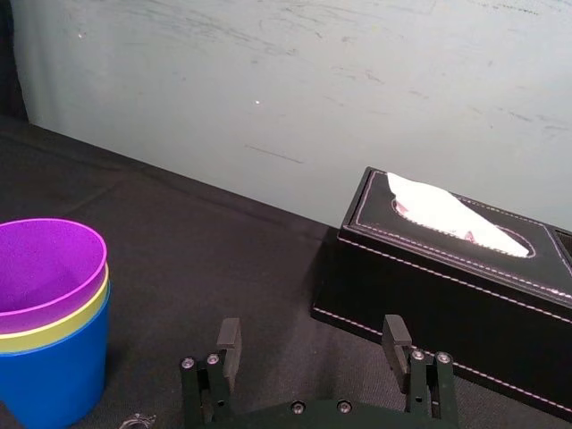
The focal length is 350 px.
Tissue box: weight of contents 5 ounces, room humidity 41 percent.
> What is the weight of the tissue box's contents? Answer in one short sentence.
The contents of the tissue box weigh 5 ounces.
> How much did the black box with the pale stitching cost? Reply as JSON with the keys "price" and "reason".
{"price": null, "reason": "The price can't be told from the photo."}
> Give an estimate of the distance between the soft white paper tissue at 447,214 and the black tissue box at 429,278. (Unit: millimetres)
Estimated: 62 mm.
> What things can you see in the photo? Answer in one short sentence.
There are stacked purple, yellow and blue cups, a black tissue box with a white tissue, a dark cloth surface, a grey wall and a black gripper.
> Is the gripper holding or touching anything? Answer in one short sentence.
No, the gripper's jaws are open and nothing is between them.
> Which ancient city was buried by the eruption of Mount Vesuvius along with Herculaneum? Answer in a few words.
Pompeii
